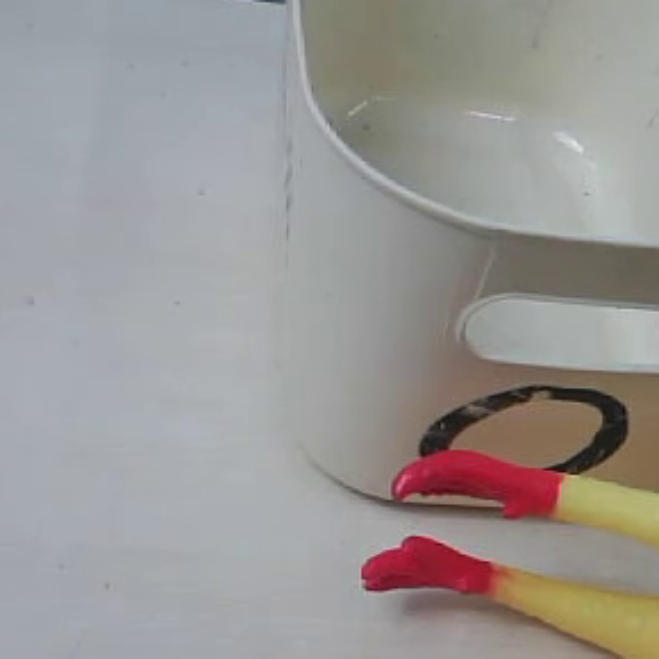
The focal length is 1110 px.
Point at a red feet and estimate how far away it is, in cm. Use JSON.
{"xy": [471, 473], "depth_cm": 31.9}
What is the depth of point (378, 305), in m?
0.310
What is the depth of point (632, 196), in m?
0.489
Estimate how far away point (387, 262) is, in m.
0.295
